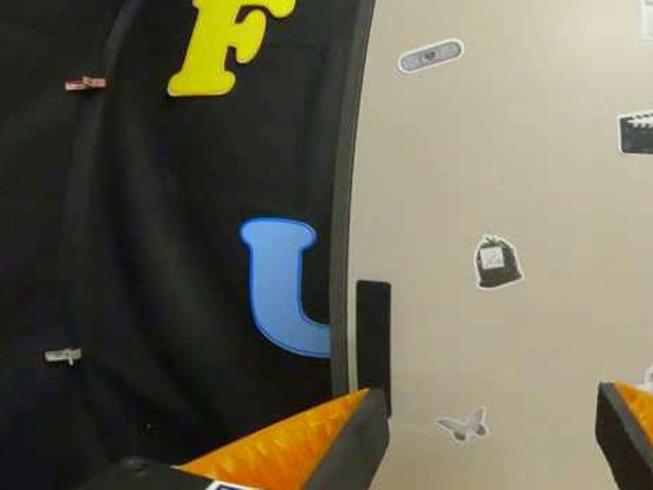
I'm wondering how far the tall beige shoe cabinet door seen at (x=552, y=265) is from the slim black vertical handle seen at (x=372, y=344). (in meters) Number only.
0.178
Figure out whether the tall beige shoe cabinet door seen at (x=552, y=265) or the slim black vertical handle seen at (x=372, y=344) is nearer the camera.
tall beige shoe cabinet door
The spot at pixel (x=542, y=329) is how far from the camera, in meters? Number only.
0.350
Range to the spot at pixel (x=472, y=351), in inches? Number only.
14.7
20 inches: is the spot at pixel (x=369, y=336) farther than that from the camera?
No.
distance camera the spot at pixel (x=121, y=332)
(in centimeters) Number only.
97.2
